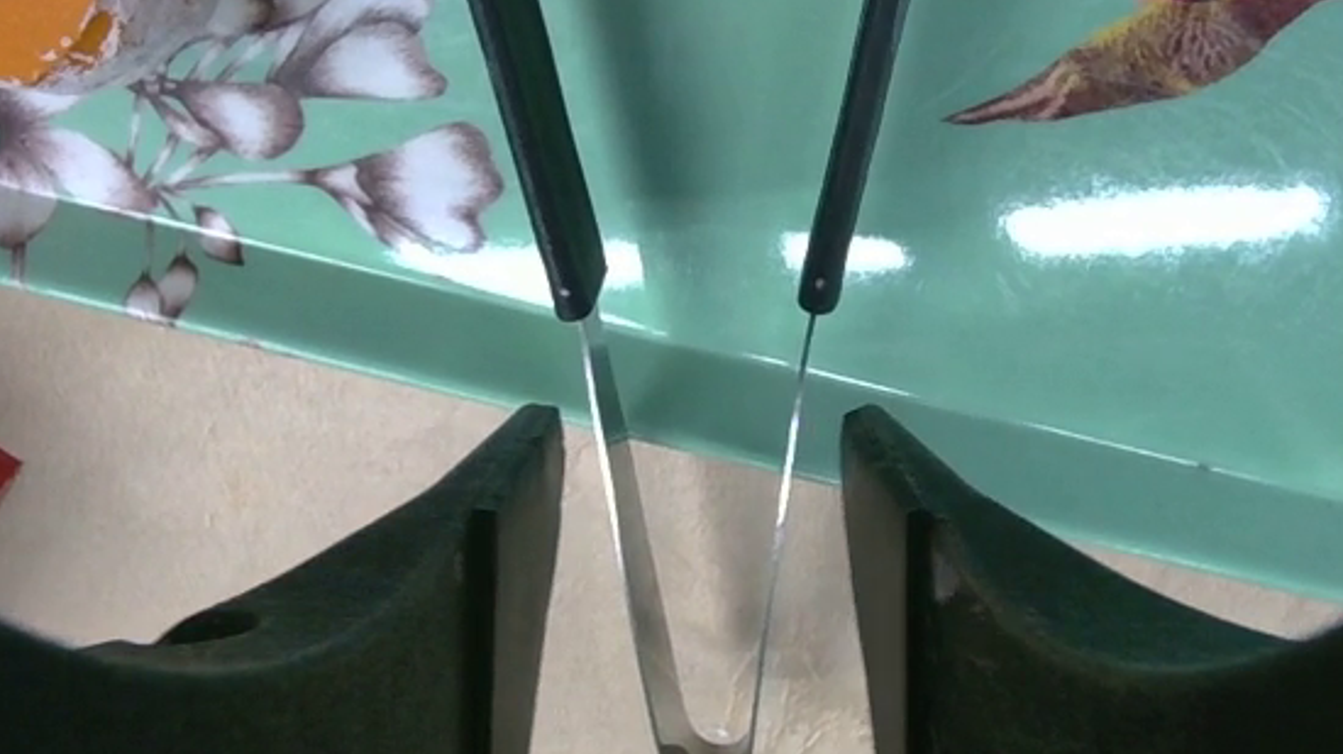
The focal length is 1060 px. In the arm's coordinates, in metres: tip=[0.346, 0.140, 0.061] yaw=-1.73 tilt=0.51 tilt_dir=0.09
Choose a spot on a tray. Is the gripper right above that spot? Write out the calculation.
Tray: at (1292, 318)
Spot straight below the gripper: (737, 307)
Error right in the picture ≈ 0.096 m
Error up in the picture ≈ 0.002 m
Picture right, in the arm's axes = (cos(yaw), sin(yaw)) = (cos(-1.73), sin(-1.73)) = (-0.159, -0.987)
Picture up, in the arm's axes = (-sin(yaw), cos(yaw)) = (0.987, -0.159)
Move = error right × picture right + error up × picture up = 0.096 × (-0.159, -0.987) + 0.002 × (0.987, -0.159) = (-0.013, -0.095) m
Goal = tip + move = (0.346, 0.140) + (-0.013, -0.095) = (0.333, 0.045) m
Length of the move = √((-0.013)² + (-0.095)²) = 0.096 m
Lined up (within 0.02 m)? 0.096 ≥ 0.02, so no
